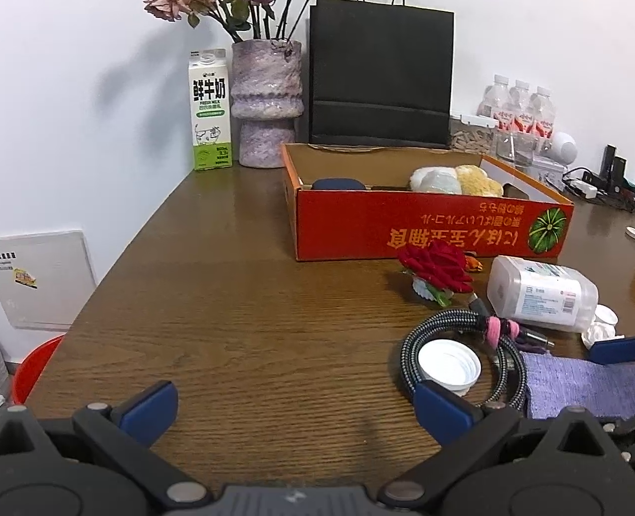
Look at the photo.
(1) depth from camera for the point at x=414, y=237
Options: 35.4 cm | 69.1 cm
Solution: 35.4 cm
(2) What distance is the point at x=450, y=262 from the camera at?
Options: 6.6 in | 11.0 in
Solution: 11.0 in
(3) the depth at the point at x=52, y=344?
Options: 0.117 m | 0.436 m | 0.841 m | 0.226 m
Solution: 0.841 m
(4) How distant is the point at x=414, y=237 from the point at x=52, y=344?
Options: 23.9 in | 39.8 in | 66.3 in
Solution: 39.8 in
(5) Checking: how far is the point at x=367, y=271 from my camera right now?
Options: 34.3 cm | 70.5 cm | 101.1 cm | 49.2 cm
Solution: 34.3 cm
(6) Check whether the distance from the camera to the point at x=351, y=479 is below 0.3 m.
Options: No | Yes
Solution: Yes
